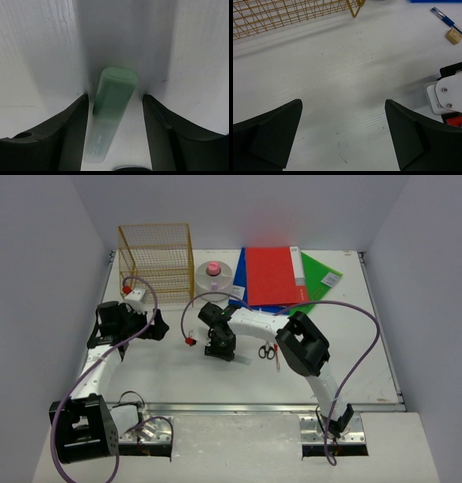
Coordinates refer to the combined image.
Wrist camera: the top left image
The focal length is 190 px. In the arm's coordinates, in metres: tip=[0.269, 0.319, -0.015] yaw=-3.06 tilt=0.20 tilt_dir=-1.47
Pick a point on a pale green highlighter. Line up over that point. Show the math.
Pale green highlighter: pixel (111, 102)
Going straight down, the gripper lands at: (115, 99)
Gap right in the image ≈ -0.003 m
Gap up in the image ≈ 0.012 m
Image right, in the arm's axes = (cos(yaw), sin(yaw)) = (cos(-3.06), sin(-3.06)) = (-0.997, -0.082)
Image up, in the arm's axes = (-sin(yaw), cos(yaw)) = (0.082, -0.997)
Move = gap right × image right + gap up × image up = -0.003 × (-0.997, -0.082) + 0.012 × (0.082, -0.997) = (0.004, -0.012) m
Goal = tip + move = (0.269, 0.319) + (0.004, -0.012) = (0.273, 0.307) m
Length of the move = √(0.004² + (-0.012)²) = 0.013 m
Lined up before moving (within 0.02 m)? 0.013 < 0.02, so yes
